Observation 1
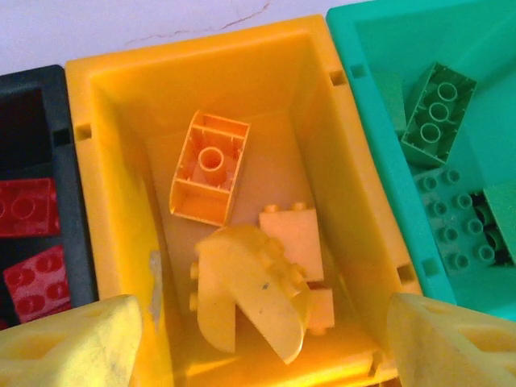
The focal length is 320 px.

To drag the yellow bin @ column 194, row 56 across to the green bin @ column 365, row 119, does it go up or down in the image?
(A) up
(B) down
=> (B)
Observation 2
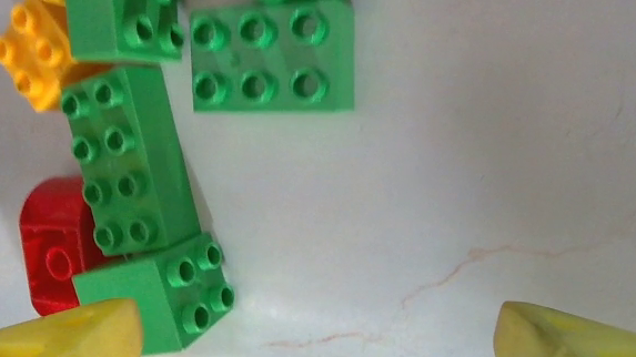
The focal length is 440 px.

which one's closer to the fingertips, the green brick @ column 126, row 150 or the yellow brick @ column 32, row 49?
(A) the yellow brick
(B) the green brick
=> (B)
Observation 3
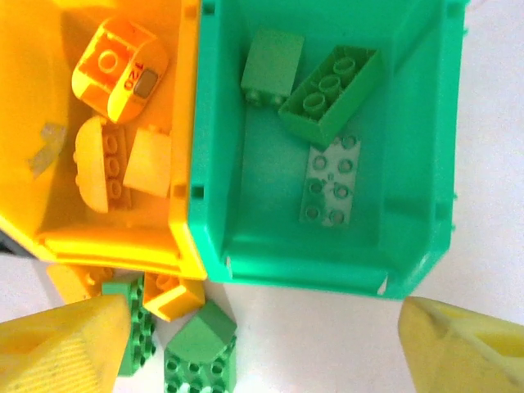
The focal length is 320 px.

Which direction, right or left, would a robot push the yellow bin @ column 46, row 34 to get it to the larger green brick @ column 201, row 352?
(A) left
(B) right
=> (B)
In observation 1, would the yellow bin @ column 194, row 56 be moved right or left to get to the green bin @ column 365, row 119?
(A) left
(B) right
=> (B)
